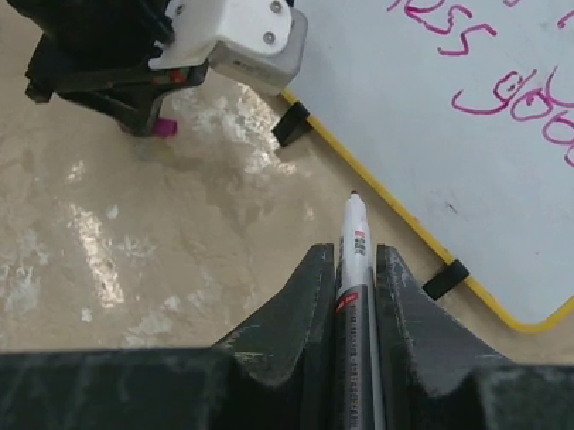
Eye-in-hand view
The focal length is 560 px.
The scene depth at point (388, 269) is 121 millimetres.
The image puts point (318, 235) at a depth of 390 millimetres.
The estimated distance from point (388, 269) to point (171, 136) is 319 millimetres.
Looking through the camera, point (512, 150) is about 326 millimetres away.
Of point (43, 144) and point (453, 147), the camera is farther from point (43, 144).
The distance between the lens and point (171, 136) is 414 millimetres.
